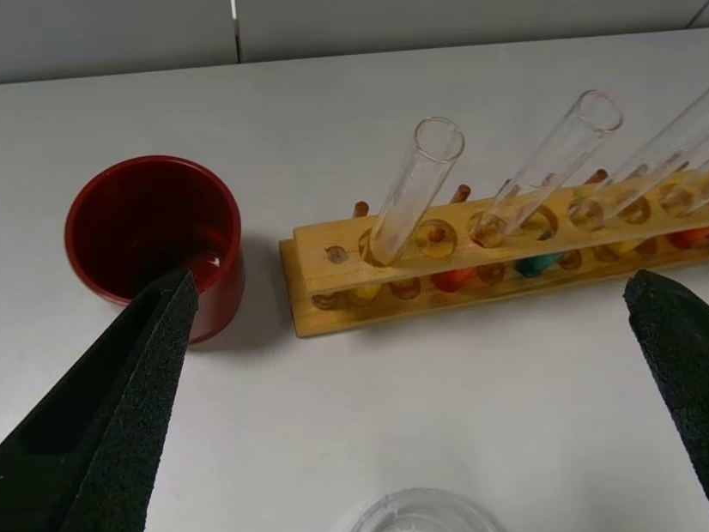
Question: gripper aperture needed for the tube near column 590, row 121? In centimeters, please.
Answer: About 1.9 centimeters.

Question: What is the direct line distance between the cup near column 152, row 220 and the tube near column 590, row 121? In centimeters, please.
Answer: 23.5 centimeters

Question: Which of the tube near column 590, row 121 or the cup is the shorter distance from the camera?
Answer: Pretty sure it's the tube.

